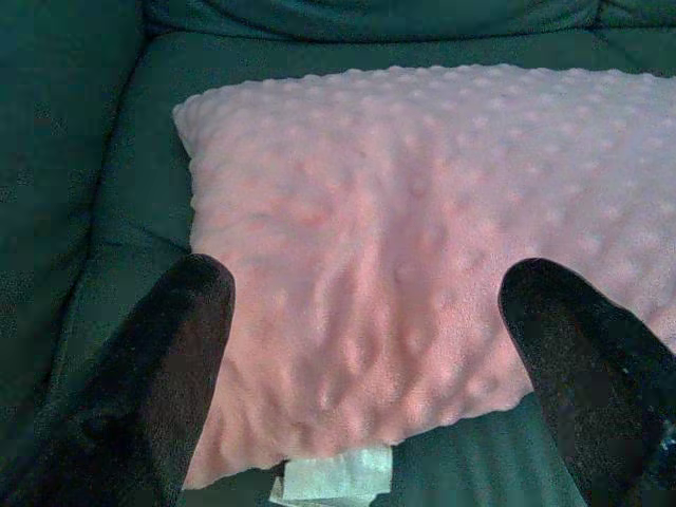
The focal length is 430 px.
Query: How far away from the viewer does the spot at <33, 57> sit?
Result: About 24.9cm.
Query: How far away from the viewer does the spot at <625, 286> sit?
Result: About 18.1cm.
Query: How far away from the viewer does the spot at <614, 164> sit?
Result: About 20.4cm.
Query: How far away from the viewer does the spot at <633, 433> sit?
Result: About 6.1cm.
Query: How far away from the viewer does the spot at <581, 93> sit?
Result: About 23.9cm.
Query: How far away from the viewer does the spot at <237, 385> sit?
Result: About 16.4cm.
